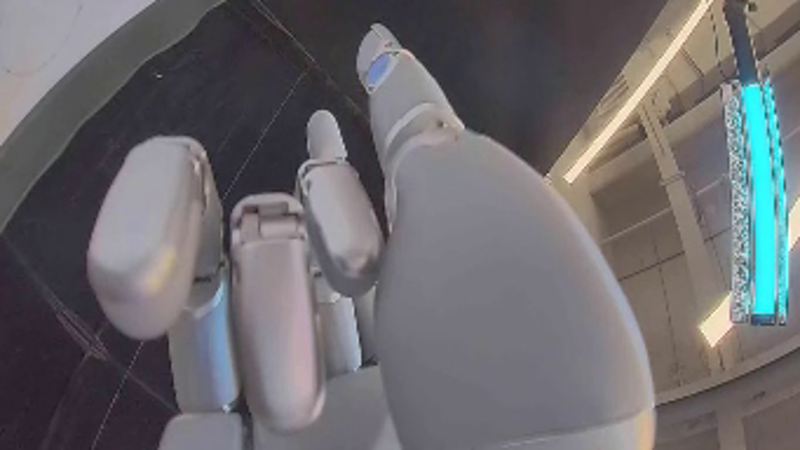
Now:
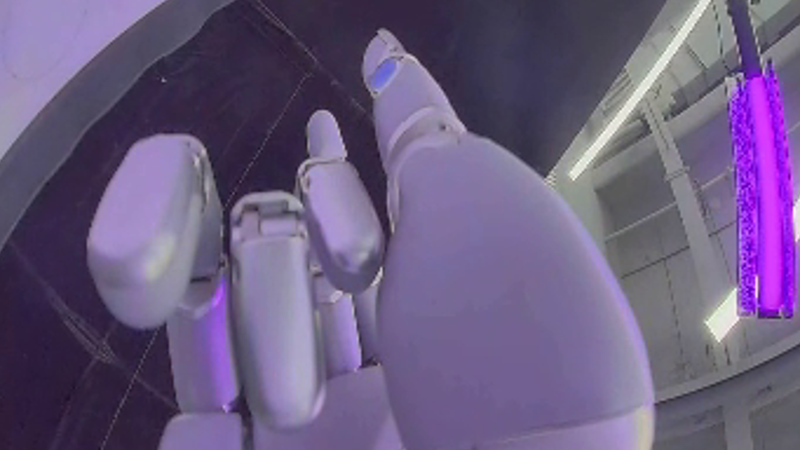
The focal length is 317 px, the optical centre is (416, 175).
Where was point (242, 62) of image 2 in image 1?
[239, 59]
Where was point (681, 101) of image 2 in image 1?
[678, 107]
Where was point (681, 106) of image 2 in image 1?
[678, 112]
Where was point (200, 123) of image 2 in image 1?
[196, 120]
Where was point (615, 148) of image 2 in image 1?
[611, 153]
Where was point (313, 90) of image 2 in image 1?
[309, 88]
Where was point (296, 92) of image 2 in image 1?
[293, 90]
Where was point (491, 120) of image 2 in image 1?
[489, 120]
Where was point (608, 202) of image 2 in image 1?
[604, 206]
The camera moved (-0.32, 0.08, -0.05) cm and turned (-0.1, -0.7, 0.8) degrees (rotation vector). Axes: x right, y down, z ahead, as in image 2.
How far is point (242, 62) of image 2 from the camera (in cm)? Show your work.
Match in image 1: (239, 59)
Lens distortion: too large to triangulate
Depth ≈ 82.4 cm
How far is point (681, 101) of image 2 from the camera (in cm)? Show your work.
Match in image 1: (678, 107)
Lens distortion: too large to triangulate
Depth ≈ 245.9 cm
